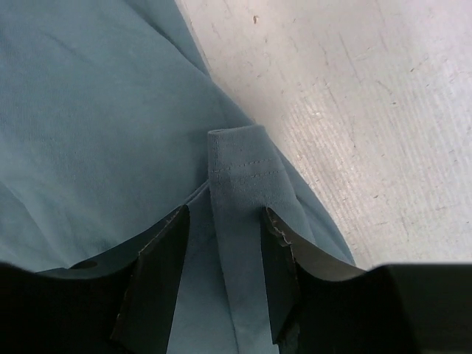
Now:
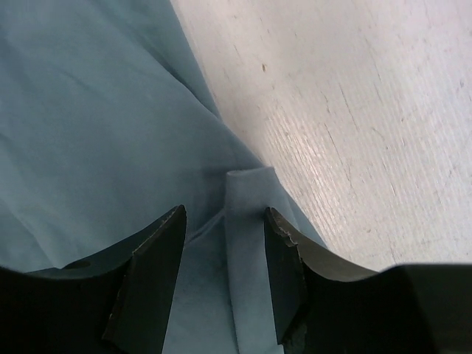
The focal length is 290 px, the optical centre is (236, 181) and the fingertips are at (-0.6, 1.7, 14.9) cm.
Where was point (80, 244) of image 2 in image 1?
[69, 212]
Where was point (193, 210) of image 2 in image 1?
[183, 177]
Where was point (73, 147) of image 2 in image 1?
[58, 112]
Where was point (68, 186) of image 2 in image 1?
[55, 151]
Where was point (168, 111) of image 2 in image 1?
[154, 70]
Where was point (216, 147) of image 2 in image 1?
[205, 107]
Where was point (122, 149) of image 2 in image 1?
[108, 112]
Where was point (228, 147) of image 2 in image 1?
[217, 107]
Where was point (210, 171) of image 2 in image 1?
[200, 133]
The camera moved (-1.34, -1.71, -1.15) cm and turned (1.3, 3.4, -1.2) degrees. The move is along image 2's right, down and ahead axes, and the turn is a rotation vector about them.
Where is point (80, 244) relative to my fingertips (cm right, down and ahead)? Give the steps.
Same point in image 1: (69, 212)
Lens distortion: small
Without the rotation = (69, 212) rotated by (-1.3, -3.4, 1.2) degrees = (44, 216)
Disparity in x = 44 - 80 = -36 px
Pixels from centre = 44 - 236 = -192 px
Depth = (focal length × move right - pixels from centre × move ahead) / disparity = (290 × (-1.34) - (-192) × (-1.15)) / (-36) = (-388.6 - 220.8) / (-36) = -609.4 / (-36) = 16.9 cm
Right of the camera = (x - centre x) × depth / focal length = (80 - 236) × 16.9 / 290 = -9.1 cm
Down from the camera = (y - centre y) × depth / focal length = (244 - 181) × 16.9 / 290 = 3.7 cm
From the fingertips = (right, down, depth) - fingertips = (-9.1, 3.7, 16.9) - (-0.6, 1.7, 14.9) = (-8.5, 2.0, 2.0) cm
If I closed now, would that point be between the fingertips? no
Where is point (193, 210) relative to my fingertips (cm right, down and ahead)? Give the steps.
Same point in image 1: (183, 177)
Lens distortion: small
Without the rotation = (183, 177) rotated by (-1.3, -3.4, 1.2) degrees = (165, 182)
Disparity in x = 165 - 193 = -28 px
Pixels from centre = 165 - 236 = -71 px
Depth = (focal length × move right - pixels from centre × move ahead) / disparity = (290 × (-1.34) - (-71) × (-1.15)) / (-28) = (-388.6 - 81.65) / (-28) = -470.25 / (-28) = 16.8 cm
Right of the camera = (x - centre x) × depth / focal length = (193 - 236) × 16.8 / 290 = -2.5 cm
Down from the camera = (y - centre y) × depth / focal length = (210 - 181) × 16.8 / 290 = 1.7 cm
From the fingertips = (right, down, depth) - fingertips = (-2.5, 1.7, 16.8) - (-0.6, 1.7, 14.9) = (-1.9, 0.0, 1.9) cm
If I closed now, would that point be between the fingertips? maybe
